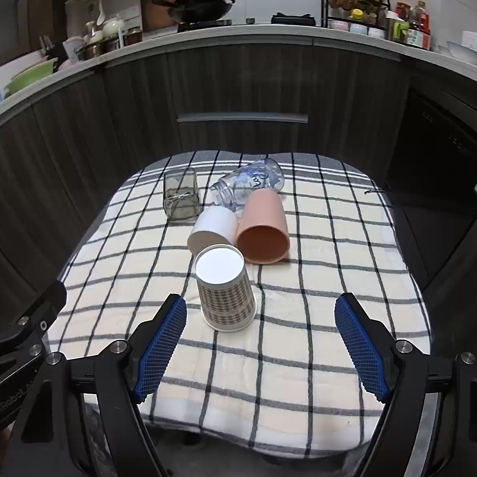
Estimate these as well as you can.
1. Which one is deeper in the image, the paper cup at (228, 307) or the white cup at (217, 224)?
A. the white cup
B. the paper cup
A
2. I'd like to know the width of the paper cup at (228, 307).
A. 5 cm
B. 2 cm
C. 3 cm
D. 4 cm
A
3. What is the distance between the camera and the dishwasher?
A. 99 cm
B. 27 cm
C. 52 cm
C
